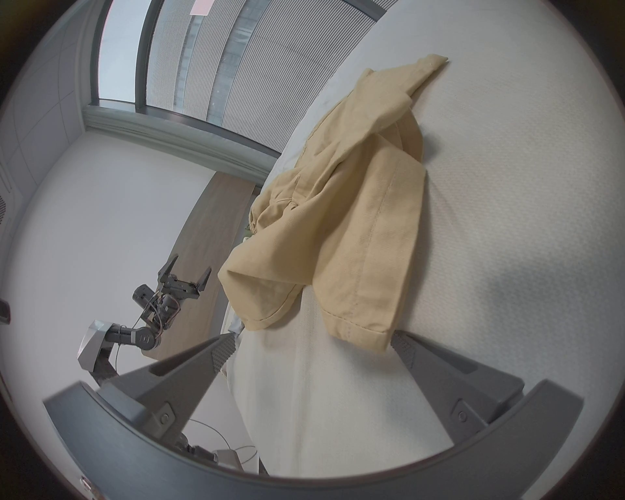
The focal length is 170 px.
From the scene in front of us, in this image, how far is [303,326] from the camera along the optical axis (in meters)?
0.164

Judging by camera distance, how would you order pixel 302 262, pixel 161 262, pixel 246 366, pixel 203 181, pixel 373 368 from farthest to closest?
1. pixel 203 181
2. pixel 161 262
3. pixel 246 366
4. pixel 302 262
5. pixel 373 368

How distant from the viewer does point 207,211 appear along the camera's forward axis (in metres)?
1.157

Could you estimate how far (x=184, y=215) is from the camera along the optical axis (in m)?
1.100

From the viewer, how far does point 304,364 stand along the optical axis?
0.460ft

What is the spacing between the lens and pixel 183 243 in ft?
3.237

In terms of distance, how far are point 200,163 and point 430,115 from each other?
6.010 feet

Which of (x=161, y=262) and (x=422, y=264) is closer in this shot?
(x=422, y=264)

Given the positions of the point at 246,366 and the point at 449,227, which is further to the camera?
the point at 246,366

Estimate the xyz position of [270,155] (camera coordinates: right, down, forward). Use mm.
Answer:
(-369, -846, 1362)

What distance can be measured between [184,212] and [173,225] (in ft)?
0.449

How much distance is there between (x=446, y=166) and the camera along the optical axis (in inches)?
2.93

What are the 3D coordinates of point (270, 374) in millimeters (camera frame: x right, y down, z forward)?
(-57, 173, 200)

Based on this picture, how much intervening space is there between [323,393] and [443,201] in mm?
152

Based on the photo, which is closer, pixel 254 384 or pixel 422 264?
pixel 422 264

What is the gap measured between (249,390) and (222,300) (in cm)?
83.1

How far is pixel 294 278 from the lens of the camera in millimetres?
133

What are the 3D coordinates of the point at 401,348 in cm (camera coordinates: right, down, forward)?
(4.3, 4.6, 6.7)

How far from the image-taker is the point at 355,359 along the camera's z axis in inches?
3.73

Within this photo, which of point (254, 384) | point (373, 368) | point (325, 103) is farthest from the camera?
point (325, 103)

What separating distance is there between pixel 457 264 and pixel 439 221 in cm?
2.5

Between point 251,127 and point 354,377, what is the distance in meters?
1.807

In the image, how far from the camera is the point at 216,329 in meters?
0.877
